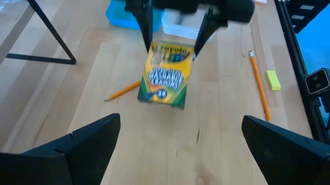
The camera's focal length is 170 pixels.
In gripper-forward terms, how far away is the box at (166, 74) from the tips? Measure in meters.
0.148 meters
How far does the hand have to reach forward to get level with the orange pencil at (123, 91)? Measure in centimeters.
22.4 centimeters
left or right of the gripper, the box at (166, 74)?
left
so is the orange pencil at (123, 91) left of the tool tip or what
yes
